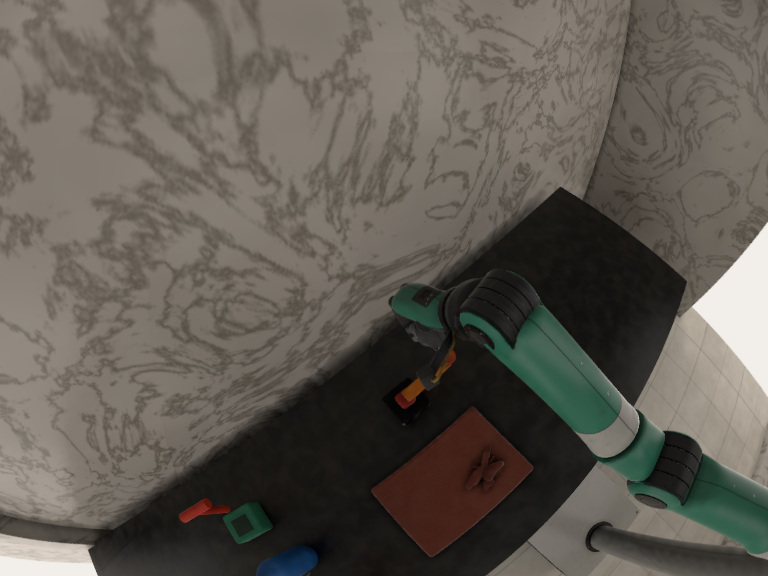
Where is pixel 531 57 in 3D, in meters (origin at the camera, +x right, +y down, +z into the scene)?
(0.396, -0.619, 0.572)

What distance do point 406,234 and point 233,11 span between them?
0.603 m

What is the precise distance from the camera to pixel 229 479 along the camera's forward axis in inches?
26.79

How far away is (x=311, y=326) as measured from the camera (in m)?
0.722

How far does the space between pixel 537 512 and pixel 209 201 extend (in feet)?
3.095

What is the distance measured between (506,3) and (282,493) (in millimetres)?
1326

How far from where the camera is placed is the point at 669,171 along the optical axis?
1.099 meters

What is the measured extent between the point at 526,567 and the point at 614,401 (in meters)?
1.580

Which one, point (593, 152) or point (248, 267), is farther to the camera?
point (593, 152)

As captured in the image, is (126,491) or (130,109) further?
(126,491)

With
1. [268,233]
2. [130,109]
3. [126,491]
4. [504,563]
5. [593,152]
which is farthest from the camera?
[593,152]

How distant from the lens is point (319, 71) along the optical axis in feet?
1.137

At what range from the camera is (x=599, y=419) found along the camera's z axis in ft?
0.839

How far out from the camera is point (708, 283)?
1.155 m

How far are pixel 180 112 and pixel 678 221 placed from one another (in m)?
2.304

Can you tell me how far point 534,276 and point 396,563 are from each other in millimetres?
930

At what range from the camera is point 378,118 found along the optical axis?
466 mm

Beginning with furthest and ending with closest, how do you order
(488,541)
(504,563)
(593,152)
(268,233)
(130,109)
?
(593,152) > (504,563) > (488,541) > (268,233) > (130,109)

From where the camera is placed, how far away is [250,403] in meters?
0.756

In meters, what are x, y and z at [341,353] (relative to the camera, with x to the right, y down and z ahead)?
(-0.131, 0.202, 0.906)

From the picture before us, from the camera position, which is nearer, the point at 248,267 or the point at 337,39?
the point at 337,39

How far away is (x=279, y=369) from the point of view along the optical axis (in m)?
0.746

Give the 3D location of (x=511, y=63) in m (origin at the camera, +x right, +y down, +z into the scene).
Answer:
(0.314, -0.554, 0.550)
